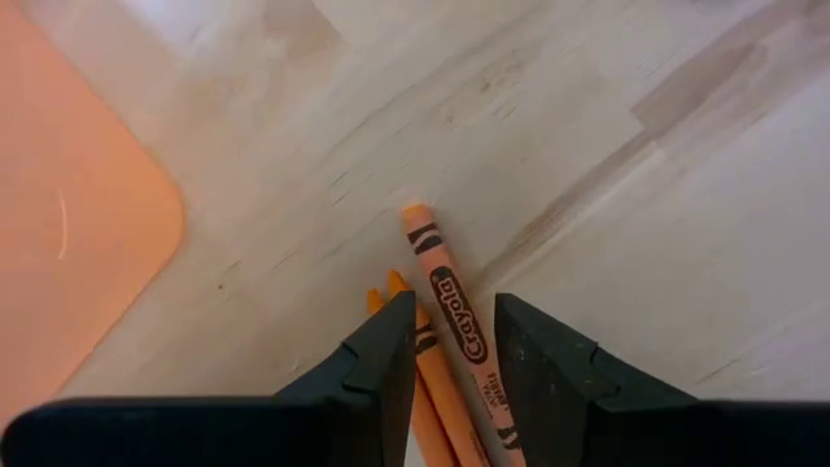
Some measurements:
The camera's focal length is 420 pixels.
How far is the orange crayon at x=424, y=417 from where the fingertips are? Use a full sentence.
From the fingertips, the distance to the orange crayon at x=424, y=417 comes to 3.7 centimeters.
